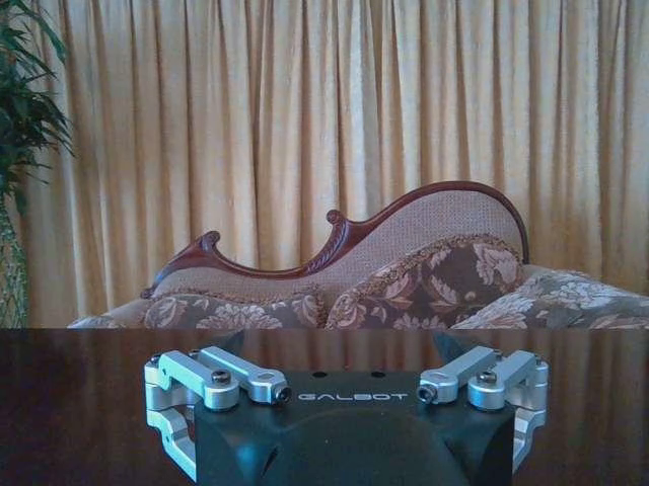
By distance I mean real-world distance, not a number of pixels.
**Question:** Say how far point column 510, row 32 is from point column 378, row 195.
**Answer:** About 3.7 feet.

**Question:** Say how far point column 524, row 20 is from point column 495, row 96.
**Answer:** About 1.4 feet.

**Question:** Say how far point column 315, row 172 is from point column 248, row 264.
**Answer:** About 2.1 feet.

